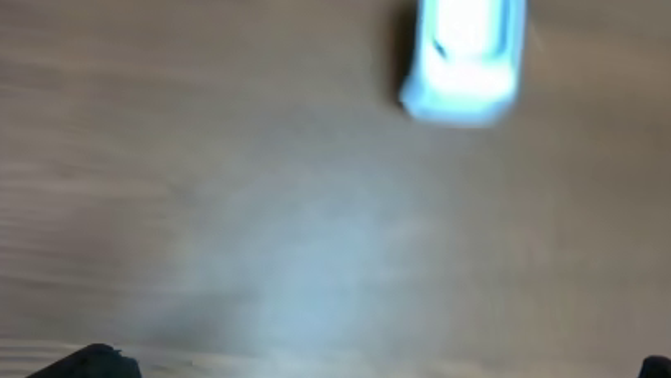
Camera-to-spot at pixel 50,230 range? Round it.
About 40 centimeters
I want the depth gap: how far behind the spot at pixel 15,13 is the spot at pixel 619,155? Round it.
About 12 centimeters
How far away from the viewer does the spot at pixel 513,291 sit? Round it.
About 48 centimeters
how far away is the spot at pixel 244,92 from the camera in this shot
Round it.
About 46 centimeters
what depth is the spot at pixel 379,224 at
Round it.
About 46 centimeters
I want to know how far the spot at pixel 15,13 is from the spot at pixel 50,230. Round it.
About 17 centimeters
